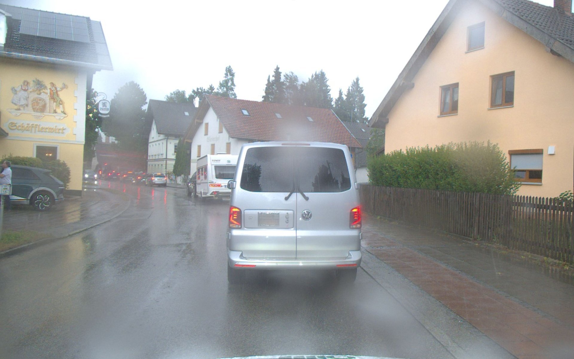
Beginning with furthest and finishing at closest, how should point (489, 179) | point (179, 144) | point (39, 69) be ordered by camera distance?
1. point (179, 144)
2. point (39, 69)
3. point (489, 179)

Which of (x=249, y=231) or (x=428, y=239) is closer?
(x=249, y=231)

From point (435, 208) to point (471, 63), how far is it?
26.5 ft

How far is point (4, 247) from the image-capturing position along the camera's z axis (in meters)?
9.98

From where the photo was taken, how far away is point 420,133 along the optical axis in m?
21.1

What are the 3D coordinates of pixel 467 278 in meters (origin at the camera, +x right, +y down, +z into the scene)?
(2.61, 1.43, 7.16)

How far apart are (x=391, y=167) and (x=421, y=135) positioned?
5.35 m

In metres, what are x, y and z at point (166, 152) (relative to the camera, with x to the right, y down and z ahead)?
(-18.06, -3.31, 69.74)

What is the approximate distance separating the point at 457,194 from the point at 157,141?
67.7m

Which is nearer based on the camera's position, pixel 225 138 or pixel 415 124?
pixel 415 124

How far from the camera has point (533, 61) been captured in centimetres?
1622

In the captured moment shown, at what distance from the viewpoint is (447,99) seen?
20.1 meters

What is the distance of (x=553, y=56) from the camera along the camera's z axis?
15.6m

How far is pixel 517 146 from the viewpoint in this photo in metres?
16.7

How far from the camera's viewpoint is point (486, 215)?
34.9ft

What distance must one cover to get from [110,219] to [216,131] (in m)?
33.9

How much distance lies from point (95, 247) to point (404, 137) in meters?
15.2

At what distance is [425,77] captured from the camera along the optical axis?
2091 centimetres

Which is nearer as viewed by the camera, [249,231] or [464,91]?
[249,231]

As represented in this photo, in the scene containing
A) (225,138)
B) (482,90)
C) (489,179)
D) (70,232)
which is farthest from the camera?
(225,138)

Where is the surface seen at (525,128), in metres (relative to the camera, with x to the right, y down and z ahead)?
(7.95, -1.56, 16.44)

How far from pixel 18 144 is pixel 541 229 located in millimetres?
24678

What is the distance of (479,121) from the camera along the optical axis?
59.7 ft
